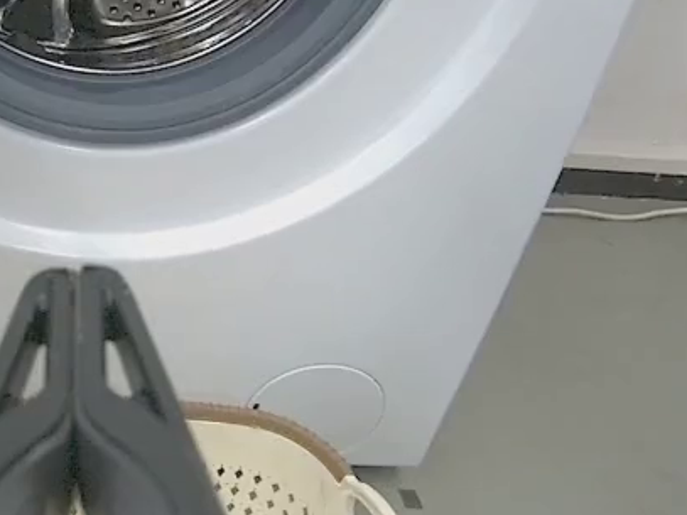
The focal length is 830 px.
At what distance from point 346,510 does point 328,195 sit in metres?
0.205

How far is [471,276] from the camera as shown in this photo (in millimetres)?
639

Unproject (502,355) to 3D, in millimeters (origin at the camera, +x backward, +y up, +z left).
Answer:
(-976, -106, -158)

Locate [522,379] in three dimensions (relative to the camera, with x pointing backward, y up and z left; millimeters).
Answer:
(-955, -128, -175)

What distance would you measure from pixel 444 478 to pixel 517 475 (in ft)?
0.239

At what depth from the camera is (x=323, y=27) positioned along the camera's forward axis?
1.692 feet

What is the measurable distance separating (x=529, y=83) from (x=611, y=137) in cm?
79.0

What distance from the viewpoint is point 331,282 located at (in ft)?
1.995

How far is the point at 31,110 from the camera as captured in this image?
49.1cm

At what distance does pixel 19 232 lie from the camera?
52.3 centimetres

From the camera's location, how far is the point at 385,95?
21.78 inches

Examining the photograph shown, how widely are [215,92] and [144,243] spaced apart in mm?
116

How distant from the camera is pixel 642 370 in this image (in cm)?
102.1

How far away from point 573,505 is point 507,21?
0.472m

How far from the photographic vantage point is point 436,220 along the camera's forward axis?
1.968 feet

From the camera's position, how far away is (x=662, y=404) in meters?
0.979

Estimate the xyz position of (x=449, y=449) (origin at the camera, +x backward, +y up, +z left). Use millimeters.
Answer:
(-837, -181, -90)
